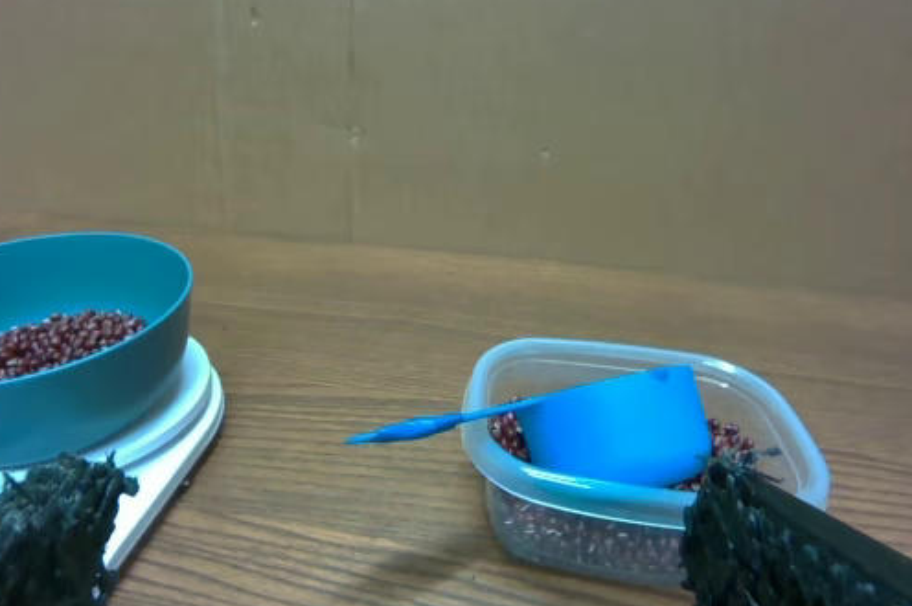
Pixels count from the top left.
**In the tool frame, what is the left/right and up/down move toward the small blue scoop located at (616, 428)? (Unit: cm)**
To line the gripper up with the small blue scoop located at (616, 428) in its own frame, it should move 8.7 cm to the right and 9.2 cm down.

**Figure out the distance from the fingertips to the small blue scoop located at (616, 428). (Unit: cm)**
Around 18.2 cm to the small blue scoop located at (616, 428).

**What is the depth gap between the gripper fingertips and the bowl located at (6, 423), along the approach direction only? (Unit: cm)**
About 13.4 cm, forward only.

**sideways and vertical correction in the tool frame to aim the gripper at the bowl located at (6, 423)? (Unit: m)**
The sideways and vertical offset from the gripper's axis to the bowl located at (6, 423) is 0.176 m to the left and 0.094 m down.

